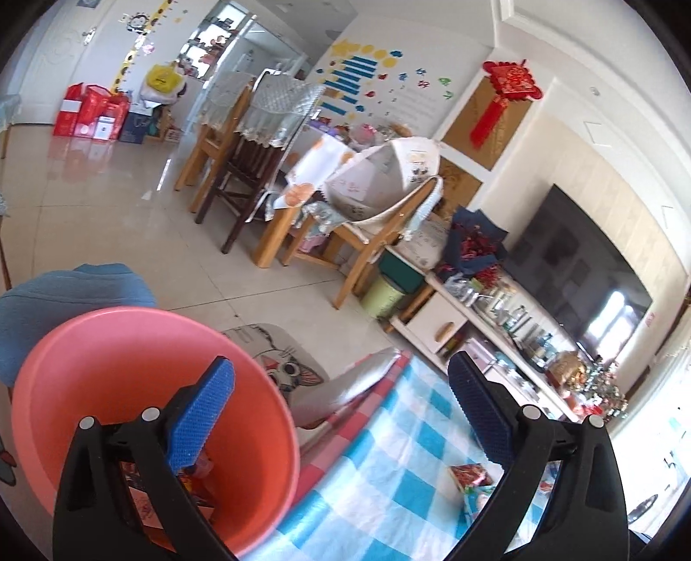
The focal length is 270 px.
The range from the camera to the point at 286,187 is 117.3 centimetres.
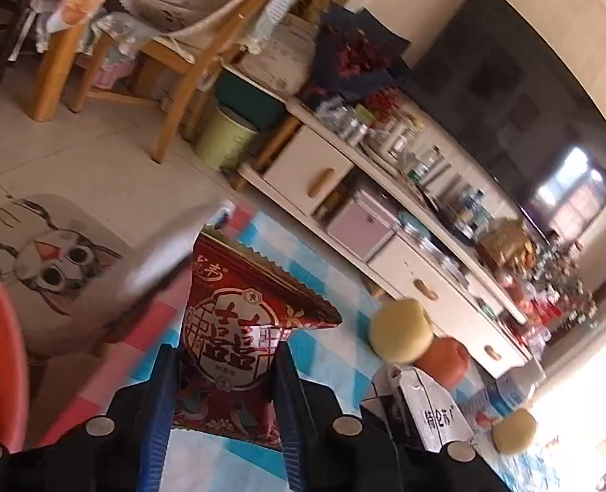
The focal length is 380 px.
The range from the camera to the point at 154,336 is 24.8 centimetres.
